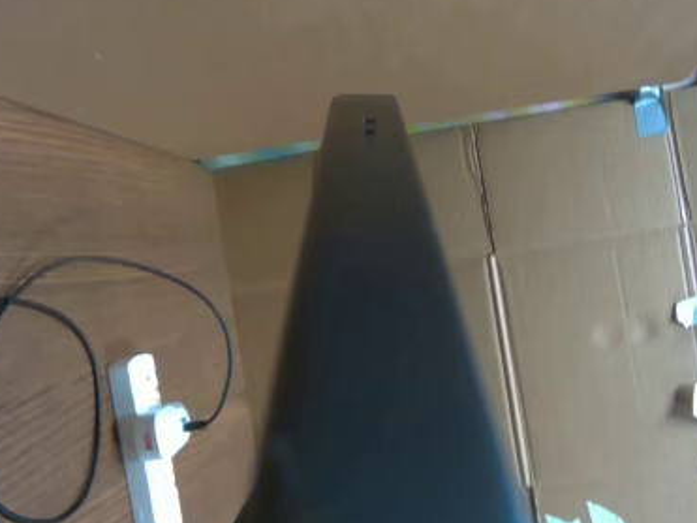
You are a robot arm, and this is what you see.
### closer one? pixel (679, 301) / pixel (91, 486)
Pixel (91, 486) is closer to the camera.

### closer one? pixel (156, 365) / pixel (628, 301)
Pixel (156, 365) is closer to the camera.

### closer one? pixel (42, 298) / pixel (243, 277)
Pixel (42, 298) is closer to the camera.

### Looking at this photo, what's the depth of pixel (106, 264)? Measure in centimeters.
It's roughly 67 cm from the lens.

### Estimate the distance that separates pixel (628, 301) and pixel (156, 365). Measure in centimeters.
About 70 cm.

